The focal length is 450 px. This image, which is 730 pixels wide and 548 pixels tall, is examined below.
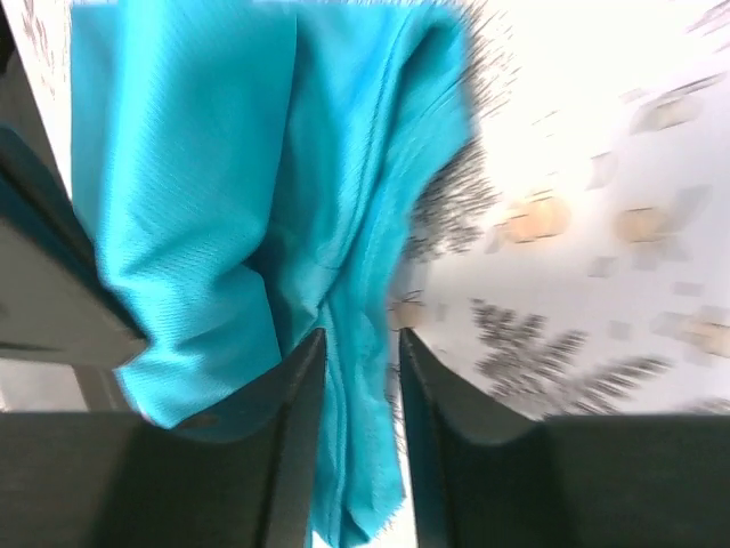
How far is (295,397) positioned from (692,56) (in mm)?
114

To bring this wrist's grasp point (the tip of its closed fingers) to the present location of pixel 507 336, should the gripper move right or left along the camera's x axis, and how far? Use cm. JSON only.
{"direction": "right", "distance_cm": 4.7}

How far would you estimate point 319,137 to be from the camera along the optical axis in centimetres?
14.4

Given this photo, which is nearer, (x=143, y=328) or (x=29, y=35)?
(x=143, y=328)

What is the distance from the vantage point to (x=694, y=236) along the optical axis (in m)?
0.107

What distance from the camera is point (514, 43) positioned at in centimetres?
12.0

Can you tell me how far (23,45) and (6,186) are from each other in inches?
10.71

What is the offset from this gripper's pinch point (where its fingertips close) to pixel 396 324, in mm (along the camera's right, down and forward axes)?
(13, -2, 21)

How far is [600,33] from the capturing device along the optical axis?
108 mm

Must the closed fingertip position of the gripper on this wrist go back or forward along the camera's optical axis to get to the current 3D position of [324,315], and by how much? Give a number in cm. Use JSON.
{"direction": "forward", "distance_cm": 2.4}

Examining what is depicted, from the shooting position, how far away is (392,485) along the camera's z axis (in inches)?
7.46

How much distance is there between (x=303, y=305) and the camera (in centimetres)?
17.1

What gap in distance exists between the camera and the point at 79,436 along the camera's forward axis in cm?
3.3

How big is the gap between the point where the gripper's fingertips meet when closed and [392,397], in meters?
0.045

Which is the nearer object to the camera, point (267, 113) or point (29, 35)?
point (267, 113)

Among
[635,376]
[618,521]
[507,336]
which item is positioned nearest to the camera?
[618,521]

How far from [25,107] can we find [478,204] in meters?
0.366

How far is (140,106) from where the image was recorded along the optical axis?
0.100 meters

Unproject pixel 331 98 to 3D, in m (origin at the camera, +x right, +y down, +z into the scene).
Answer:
(-0.010, -0.055, 0.136)

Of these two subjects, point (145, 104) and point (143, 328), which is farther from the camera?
point (143, 328)

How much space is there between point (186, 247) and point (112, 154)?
0.028 m

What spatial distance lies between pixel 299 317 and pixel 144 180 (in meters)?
0.083

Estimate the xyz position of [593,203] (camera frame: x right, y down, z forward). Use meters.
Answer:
(0.061, -0.020, 0.118)

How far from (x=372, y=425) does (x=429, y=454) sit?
4.54 inches

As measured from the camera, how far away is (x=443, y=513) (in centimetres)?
6.2

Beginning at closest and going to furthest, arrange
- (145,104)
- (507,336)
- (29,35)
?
(145,104) → (507,336) → (29,35)

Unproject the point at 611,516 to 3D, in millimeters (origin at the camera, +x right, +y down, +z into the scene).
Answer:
(16, 16, 29)
